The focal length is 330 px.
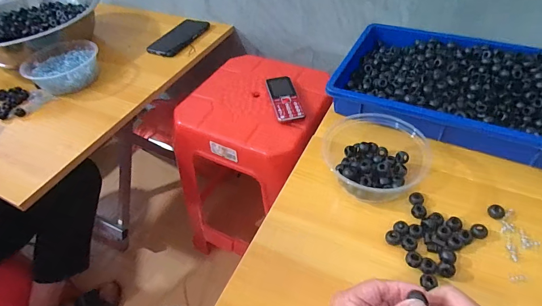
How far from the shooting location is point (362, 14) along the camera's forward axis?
2.208ft

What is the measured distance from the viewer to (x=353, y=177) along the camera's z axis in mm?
448

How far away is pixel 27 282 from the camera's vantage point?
2.439ft

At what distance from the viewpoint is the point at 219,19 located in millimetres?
863

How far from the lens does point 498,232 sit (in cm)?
39.9

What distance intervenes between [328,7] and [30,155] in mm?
738

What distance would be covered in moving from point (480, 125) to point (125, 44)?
80.8 centimetres

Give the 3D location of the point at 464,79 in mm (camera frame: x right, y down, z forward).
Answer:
(310, -118, 519)

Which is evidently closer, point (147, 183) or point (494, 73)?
point (494, 73)

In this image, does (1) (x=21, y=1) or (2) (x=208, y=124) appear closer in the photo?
(2) (x=208, y=124)

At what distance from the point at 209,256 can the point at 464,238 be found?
0.726m

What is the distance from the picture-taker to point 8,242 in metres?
0.692

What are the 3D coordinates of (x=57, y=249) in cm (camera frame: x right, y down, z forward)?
(-48.3, 21.7, 77.0)

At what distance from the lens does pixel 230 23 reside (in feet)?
2.802

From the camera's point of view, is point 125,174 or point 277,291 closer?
point 277,291

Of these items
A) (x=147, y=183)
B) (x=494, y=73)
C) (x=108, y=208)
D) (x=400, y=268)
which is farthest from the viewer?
(x=147, y=183)

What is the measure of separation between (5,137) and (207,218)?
57.1 centimetres

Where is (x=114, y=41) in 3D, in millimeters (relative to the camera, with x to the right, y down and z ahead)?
(-398, -285, 841)

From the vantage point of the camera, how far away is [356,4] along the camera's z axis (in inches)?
26.29

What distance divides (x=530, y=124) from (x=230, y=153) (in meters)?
0.492

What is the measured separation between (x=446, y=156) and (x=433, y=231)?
13.9 cm

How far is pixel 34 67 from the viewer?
706 mm

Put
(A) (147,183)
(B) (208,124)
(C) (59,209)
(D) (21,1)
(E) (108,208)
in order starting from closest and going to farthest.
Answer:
(B) (208,124) < (C) (59,209) < (D) (21,1) < (E) (108,208) < (A) (147,183)
